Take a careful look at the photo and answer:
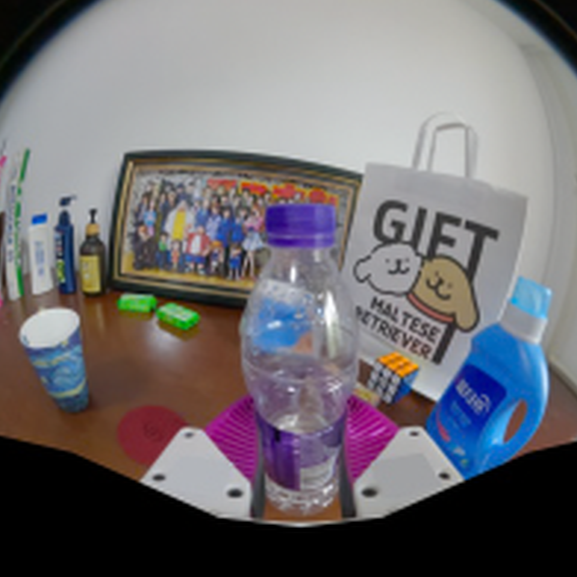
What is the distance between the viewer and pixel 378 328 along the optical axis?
16.56 inches

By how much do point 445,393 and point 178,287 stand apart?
55.0 cm

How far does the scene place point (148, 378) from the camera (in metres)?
0.308

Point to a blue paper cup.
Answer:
(60, 357)

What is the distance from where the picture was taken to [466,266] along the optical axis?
293 mm

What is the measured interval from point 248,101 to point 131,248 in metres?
0.464

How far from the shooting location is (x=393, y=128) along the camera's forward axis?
0.551 meters

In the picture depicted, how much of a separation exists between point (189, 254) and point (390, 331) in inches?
17.40

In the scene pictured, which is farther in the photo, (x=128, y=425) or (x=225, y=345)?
(x=225, y=345)

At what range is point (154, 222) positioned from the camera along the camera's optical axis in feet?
1.733

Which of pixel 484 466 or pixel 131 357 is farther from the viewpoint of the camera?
pixel 131 357

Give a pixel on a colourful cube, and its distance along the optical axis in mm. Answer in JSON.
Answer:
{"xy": [404, 384], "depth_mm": 333}

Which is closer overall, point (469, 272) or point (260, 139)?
point (469, 272)

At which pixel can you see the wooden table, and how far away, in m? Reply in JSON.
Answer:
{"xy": [133, 407], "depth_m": 0.249}

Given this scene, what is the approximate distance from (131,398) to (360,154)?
69.0 cm

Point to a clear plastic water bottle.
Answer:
[295, 363]

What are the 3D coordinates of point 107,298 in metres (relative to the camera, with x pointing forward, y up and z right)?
(0.492, -0.022, -0.427)

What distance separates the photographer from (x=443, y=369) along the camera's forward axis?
32.4cm

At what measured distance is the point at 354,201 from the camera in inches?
21.80

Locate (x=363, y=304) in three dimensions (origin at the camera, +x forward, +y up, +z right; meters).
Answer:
(0.444, -0.028, 0.133)

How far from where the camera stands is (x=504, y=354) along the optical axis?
0.580 feet

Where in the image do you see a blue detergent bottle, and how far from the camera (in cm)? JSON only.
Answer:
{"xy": [496, 398], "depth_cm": 17.3}
